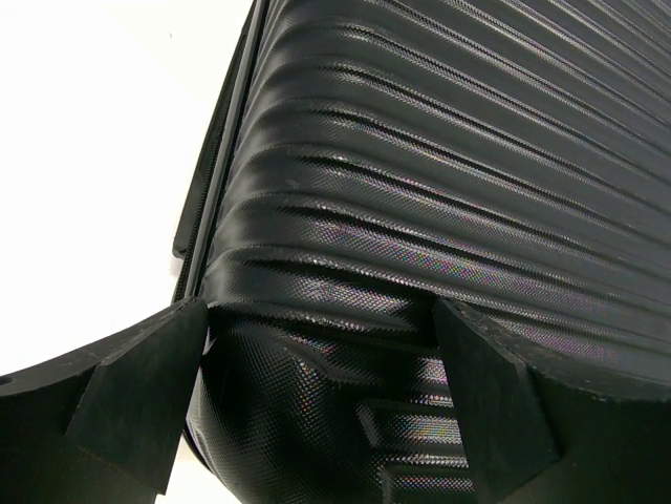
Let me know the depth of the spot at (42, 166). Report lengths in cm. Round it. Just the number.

28

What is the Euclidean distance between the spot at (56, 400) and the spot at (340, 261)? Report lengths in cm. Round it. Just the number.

9

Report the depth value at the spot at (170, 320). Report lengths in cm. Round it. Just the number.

11

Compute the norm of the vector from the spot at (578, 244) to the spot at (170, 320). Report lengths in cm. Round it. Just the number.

19

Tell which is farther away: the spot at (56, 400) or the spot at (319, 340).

spot at (319, 340)

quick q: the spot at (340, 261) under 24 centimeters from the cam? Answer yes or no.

Yes.

